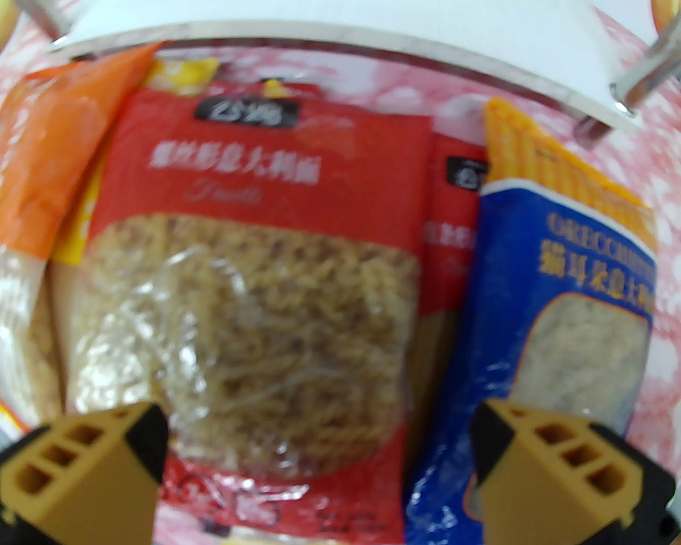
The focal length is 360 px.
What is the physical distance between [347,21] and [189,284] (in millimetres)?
166

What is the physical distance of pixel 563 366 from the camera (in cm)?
13.3

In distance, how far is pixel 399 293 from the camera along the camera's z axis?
14.2 centimetres

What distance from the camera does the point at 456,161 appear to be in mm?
185

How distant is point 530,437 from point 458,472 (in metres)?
0.092

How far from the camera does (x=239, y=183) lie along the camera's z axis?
14.0 cm

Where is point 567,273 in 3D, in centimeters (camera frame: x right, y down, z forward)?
(12.1, 0.8, 14.0)

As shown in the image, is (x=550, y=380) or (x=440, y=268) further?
(x=440, y=268)

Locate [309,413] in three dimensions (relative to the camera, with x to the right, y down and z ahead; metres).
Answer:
(-0.004, 0.059, 0.126)

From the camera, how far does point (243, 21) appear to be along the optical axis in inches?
6.94

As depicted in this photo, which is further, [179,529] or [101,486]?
[179,529]

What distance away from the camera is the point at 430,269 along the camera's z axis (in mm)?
173

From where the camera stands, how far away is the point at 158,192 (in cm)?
13.8

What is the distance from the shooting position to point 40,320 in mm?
153

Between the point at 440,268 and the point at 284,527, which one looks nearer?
the point at 284,527

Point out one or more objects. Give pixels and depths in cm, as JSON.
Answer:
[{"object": "red bag", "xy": [255, 298], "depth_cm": 13.3}]

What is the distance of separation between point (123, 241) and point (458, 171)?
0.571ft

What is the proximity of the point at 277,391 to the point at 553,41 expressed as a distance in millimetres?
276
